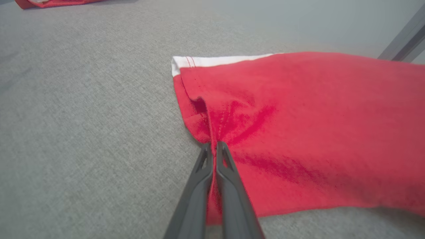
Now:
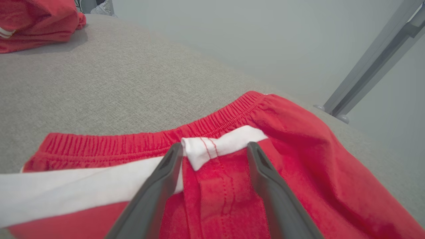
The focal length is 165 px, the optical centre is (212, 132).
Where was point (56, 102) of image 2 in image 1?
[138, 35]
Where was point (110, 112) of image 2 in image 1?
[183, 43]
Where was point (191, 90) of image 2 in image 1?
[246, 31]
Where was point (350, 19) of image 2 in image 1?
out of view
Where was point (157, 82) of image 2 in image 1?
[215, 25]
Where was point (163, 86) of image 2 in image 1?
[221, 27]
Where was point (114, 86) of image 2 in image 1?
[180, 26]
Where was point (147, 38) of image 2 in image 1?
out of view
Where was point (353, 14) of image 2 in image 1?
out of view
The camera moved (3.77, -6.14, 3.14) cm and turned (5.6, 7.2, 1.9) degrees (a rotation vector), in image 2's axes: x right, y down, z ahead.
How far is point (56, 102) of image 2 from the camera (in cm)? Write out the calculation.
In image 1: (138, 35)
Lens distortion: too large to triangulate
Depth ≈ 15.4 cm
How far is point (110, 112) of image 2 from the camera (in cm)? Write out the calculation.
In image 1: (183, 43)
Lens distortion: small
Corrected for the turn = (183, 43) rotated by (-5.6, -7.2, -1.9) degrees = (160, 62)
Parallax in x = 160 - 110 = 50 px
Pixels from centre = 160 - 212 = -52 px
Depth = (focal length × move right - pixels from centre × move ahead) / parallax = (165 × 3.77 - (-52) × 3.14) / 50 = (622.05 - (-163.28)) / 50 = 785.33 / 50 = 15.7 cm
